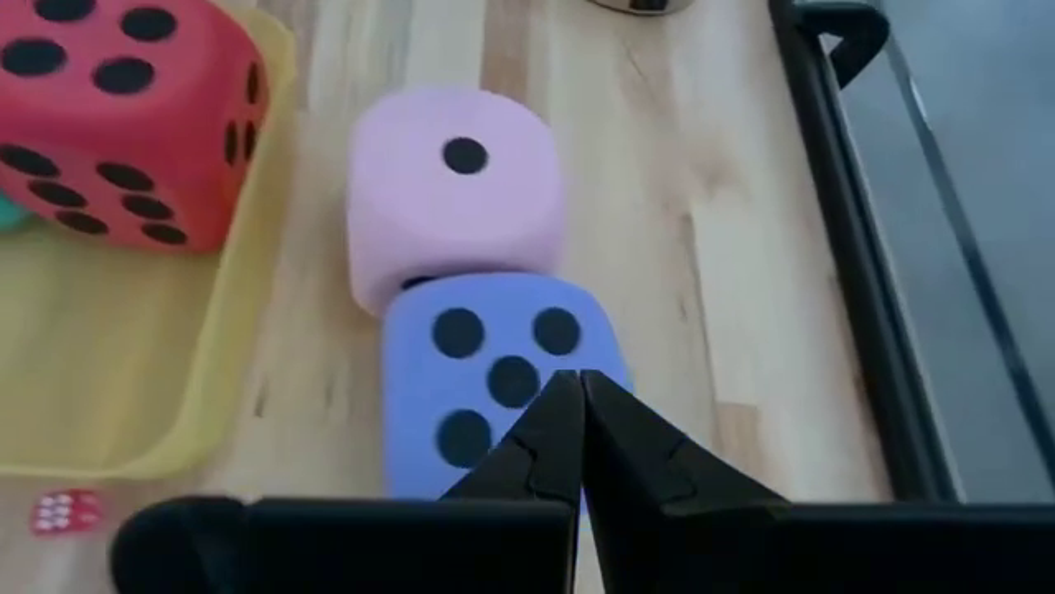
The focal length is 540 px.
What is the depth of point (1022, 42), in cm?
218.0
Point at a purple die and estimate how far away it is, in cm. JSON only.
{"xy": [485, 330], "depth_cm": 17.2}
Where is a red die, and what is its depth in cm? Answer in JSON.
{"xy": [134, 84], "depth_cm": 17.7}
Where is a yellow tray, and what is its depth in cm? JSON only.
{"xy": [129, 322], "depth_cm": 22.2}
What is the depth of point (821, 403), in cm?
28.7
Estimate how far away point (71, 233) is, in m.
0.23
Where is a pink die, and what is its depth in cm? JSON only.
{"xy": [455, 188], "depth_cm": 19.2}
